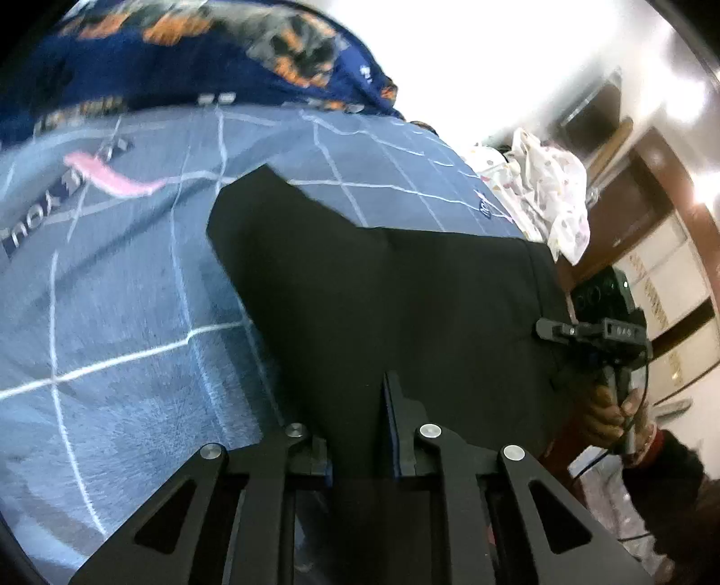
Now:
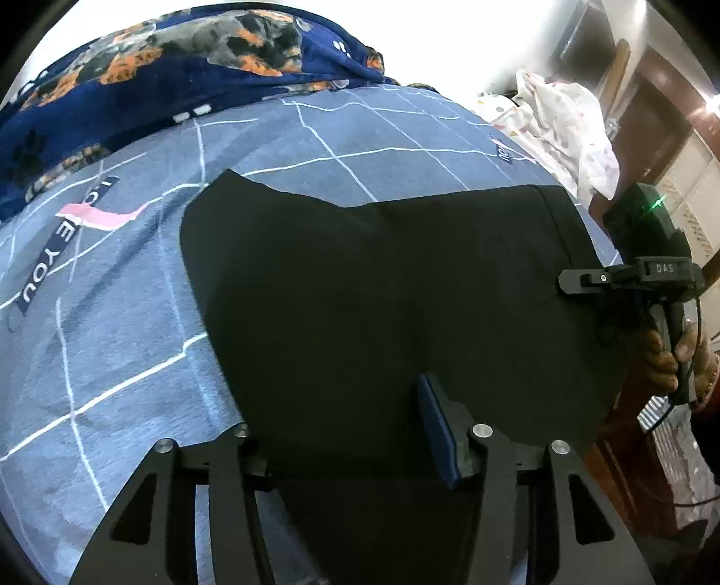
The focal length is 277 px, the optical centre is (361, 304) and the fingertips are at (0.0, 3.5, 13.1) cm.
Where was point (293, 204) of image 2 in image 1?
[320, 214]
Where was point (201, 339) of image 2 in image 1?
[210, 331]
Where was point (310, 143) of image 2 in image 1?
[320, 164]
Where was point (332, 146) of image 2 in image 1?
[339, 171]
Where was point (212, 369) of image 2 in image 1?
[218, 361]
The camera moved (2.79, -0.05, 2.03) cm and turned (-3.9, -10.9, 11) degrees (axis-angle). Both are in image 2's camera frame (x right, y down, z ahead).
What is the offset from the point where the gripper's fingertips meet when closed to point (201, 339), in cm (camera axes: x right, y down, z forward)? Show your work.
Same point in image 1: (210, 331)
Lens distortion: large, but it mostly cancels out here
With the camera's turn undone = (210, 331) rotated by (3.9, 10.9, -11) degrees = (278, 332)
Shift in x = 278 - 201 = 77 px
Pixels from centre = 278 - 361 = -83 px
Depth = (focal length * move right - pixels from centre * move ahead) / shift = (277 * 2.79 - (-83) * 2.03) / 77 = (772.83 - (-168.49)) / 77 = 941.32 / 77 = 12.2 cm
Right of the camera: about -8.0 cm
Down from the camera: about 1.8 cm
Offset = (right, down, depth) - fingertips = (-8.0, 1.8, 12.2) - (0.0, 3.5, 13.1) = (-8.0, -1.7, -0.9) cm
Would closing now pinch that exact spot? no
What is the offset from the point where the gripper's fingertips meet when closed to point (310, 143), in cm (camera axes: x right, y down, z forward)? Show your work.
Same point in image 1: (320, 164)
Lens distortion: large, but it mostly cancels out here
With the camera's turn undone = (320, 164) rotated by (3.9, 10.9, -11) degrees = (344, 148)
Shift in x = 344 - 310 = 34 px
Pixels from centre = 344 - 361 = -17 px
Depth = (focal length * move right - pixels from centre * move ahead) / shift = (277 * 2.79 - (-17) * 2.03) / 34 = (772.83 - (-34.51)) / 34 = 807.34 / 34 = 23.7 cm
Right of the camera: about -5.0 cm
Down from the camera: about -15.9 cm
Offset = (right, down, depth) - fingertips = (-5.0, -15.9, 23.7) - (0.0, 3.5, 13.1) = (-5.0, -19.4, 10.6) cm
Would closing now pinch that exact spot? no
